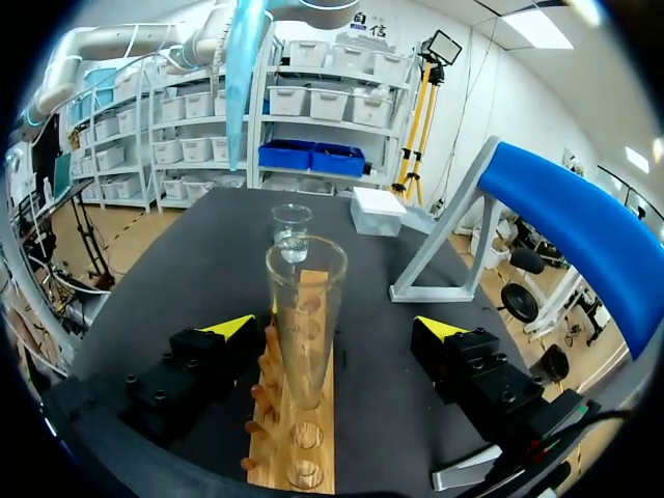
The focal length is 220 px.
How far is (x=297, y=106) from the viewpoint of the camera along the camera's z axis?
1381 mm

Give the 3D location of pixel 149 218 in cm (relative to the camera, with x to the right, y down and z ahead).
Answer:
(-199.3, -25.9, 169.9)

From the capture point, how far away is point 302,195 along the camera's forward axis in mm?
629

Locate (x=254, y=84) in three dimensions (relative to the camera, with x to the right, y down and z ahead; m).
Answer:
(-0.627, -1.215, 1.274)

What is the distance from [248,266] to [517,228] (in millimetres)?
3164

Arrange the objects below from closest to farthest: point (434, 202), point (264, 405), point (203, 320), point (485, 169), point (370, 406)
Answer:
point (264, 405) < point (370, 406) < point (485, 169) < point (203, 320) < point (434, 202)

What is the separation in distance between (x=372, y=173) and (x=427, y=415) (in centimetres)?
185.6

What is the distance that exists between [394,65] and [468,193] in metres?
1.651

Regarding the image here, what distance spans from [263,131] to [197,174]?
872mm

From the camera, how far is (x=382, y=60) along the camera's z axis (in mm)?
1213

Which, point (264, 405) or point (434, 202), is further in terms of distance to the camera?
point (434, 202)

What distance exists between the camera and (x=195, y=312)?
0.245 m

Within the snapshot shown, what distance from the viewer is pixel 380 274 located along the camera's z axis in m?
0.378

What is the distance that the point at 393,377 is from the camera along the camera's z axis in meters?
0.217

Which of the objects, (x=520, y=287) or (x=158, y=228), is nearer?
(x=520, y=287)

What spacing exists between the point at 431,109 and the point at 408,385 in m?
2.024

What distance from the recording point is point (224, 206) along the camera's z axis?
0.508 m

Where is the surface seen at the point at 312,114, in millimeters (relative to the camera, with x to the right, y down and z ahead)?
(-174, -943, 1413)

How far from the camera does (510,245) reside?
2281 mm

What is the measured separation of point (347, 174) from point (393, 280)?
1.435m

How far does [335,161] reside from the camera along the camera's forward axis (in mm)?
1597

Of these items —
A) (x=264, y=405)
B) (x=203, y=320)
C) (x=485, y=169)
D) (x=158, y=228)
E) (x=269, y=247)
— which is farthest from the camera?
(x=158, y=228)

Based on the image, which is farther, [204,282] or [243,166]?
[243,166]
